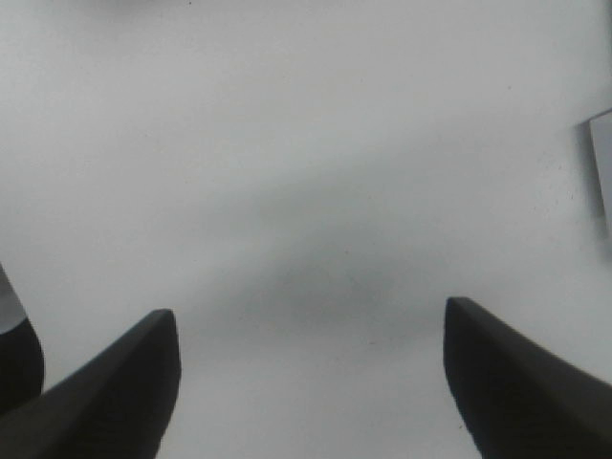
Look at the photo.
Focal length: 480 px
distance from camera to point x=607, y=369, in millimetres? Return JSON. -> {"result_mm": 324}
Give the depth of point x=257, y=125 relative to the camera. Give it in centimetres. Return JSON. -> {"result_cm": 24.6}
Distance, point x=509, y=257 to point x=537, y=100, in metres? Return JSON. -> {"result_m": 0.093}
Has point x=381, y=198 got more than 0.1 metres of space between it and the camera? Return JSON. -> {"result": true}
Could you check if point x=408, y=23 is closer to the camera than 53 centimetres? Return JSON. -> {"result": true}
